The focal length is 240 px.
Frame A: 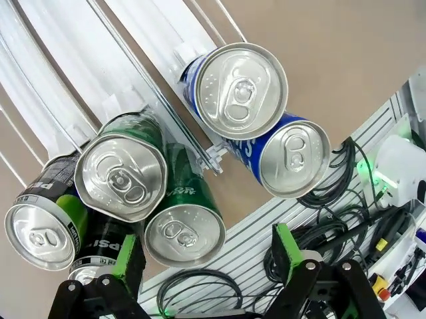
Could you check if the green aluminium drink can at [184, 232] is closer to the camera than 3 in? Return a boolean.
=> false
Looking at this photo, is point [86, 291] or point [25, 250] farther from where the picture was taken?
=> point [25, 250]
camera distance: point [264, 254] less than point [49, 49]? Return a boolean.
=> false
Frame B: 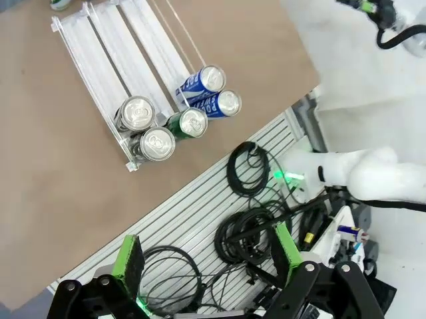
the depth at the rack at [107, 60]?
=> about 17.6 in
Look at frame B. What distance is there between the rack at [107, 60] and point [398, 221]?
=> about 98.2 in
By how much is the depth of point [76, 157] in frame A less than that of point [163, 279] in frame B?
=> 19.2 in
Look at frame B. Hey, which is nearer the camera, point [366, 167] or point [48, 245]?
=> point [48, 245]
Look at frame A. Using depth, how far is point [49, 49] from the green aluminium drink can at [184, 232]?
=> about 9.0 in
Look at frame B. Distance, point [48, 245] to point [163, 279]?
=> about 14.9 in
